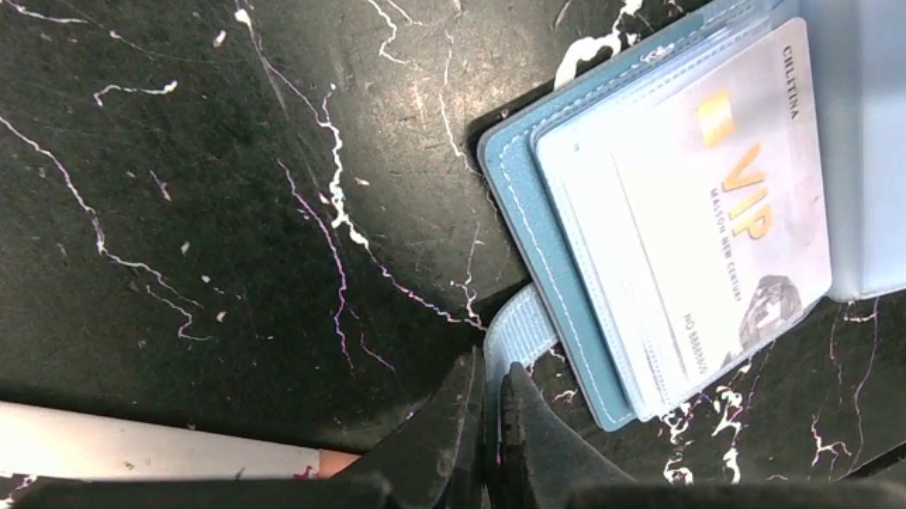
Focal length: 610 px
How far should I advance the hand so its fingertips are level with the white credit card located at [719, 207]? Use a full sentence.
In the gripper's forward direction, the gap from the tips to the white credit card located at [719, 207] measures 0.030 meters.
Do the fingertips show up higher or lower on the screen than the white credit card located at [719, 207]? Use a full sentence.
In the image, the fingertips appear lower than the white credit card located at [719, 207].
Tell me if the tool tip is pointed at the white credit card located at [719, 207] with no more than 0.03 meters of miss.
no
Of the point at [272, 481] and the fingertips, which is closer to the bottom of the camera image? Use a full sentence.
The point at [272, 481] is closer to the bottom edge than the fingertips.
